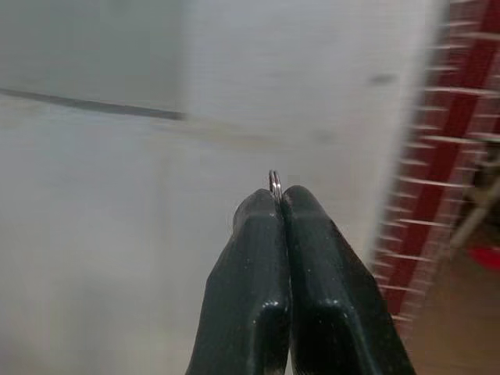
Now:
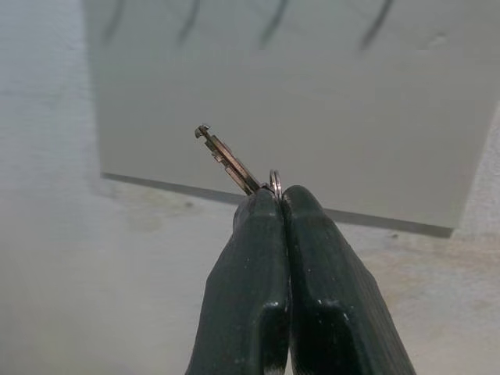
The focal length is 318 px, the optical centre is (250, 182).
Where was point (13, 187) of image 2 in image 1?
[28, 107]
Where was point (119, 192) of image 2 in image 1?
[119, 122]
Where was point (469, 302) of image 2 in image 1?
hidden
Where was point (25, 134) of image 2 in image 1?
[50, 69]
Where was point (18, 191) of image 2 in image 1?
[32, 111]
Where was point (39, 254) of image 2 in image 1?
[39, 162]
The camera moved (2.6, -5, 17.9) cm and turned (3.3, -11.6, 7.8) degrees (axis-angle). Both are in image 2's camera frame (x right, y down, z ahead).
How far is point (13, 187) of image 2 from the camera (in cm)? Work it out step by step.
Same point in image 1: (28, 107)
Lens distortion: small
Corrected for the turn = (28, 107) rotated by (-3.3, 11.6, -7.8) degrees = (109, 156)
Disparity in x = 109 − 13 = 96 px
Pixels from centre = 109 − 250 = -141 px
Depth = (focal length × move right − pixels from centre × move ahead) / disparity = (318 × 2.6 − (-141) × 17.9) / 96 = (826.8 − (-2523.9)) / 96 = 3350.7 / 96 = 34.9 cm
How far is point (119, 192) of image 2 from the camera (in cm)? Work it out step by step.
Same point in image 1: (119, 122)
Lens distortion: small
Corrected for the turn = (119, 122) rotated by (-3.3, 11.6, -7.8) degrees = (185, 157)
Disparity in x = 185 − 119 = 66 px
Pixels from centre = 185 − 250 = -65 px
Depth = (focal length × move right − pixels from centre × move ahead) / disparity = (318 × 2.6 − (-65) × 17.9) / 66 = (826.8 − (-1163.5)) / 66 = 1990.3 / 66 = 30.2 cm
